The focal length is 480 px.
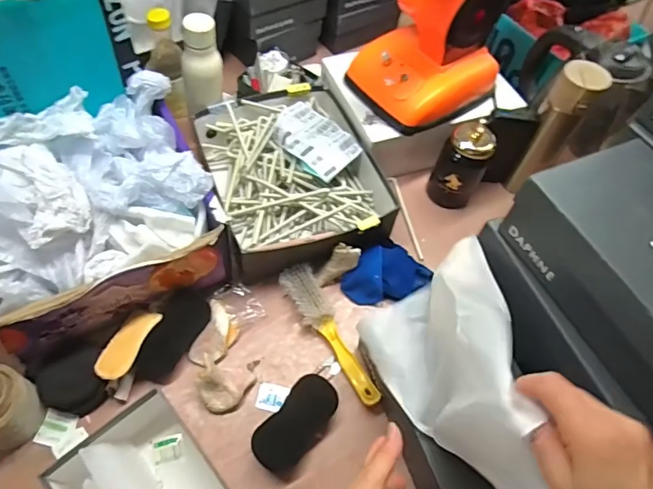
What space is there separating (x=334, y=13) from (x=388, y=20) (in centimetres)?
15.7

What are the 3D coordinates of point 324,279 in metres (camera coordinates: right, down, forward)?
(-0.004, 0.054, 0.749)

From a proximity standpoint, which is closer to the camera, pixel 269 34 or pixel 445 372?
pixel 445 372

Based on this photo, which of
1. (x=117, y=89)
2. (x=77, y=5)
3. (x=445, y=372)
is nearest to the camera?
(x=445, y=372)

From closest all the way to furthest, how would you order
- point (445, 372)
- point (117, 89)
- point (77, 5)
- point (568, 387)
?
point (568, 387) → point (445, 372) → point (77, 5) → point (117, 89)

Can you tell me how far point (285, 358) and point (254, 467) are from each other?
0.151m

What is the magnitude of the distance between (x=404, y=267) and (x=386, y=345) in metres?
0.195

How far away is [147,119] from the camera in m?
0.677

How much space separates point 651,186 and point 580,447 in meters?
0.352

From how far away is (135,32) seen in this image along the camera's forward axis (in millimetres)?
967

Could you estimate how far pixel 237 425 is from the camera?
2.105 feet

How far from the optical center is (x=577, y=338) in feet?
1.789

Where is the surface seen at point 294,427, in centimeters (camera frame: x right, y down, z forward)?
(-4.2, 23.8, 62.7)

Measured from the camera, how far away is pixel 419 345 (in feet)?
1.965

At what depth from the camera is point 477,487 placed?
0.523 meters

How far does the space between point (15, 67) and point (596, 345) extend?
0.772 meters

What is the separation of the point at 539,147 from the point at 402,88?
0.244 meters

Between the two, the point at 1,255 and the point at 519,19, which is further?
the point at 519,19

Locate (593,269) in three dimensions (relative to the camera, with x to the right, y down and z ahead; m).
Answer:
(0.264, 0.025, 0.507)

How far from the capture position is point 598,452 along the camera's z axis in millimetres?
288

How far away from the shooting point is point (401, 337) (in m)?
0.612

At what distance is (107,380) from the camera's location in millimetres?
609

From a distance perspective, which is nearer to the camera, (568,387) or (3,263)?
(568,387)
